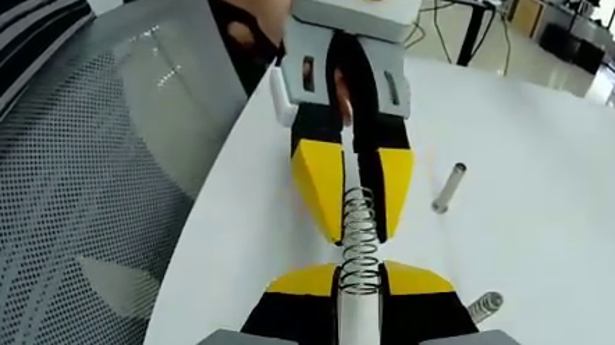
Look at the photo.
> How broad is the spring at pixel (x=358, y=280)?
16 mm
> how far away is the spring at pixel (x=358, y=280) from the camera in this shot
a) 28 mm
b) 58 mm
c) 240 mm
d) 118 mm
d
